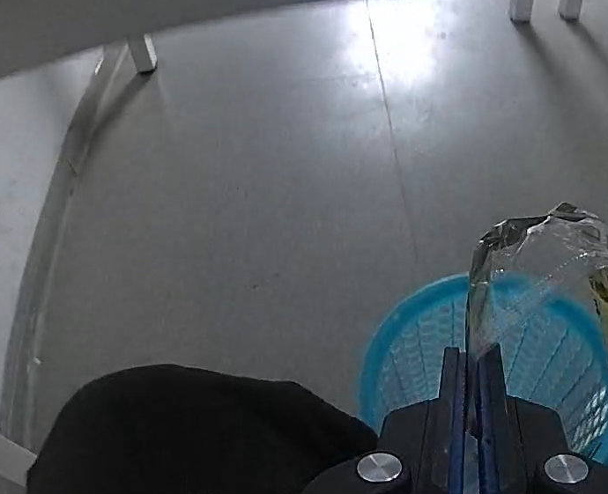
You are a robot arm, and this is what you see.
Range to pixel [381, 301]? Around 84.7 cm
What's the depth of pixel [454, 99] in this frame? Around 110.9 cm
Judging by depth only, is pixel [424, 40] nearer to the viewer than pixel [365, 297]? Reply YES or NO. NO
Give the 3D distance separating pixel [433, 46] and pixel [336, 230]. Around 60.4 cm
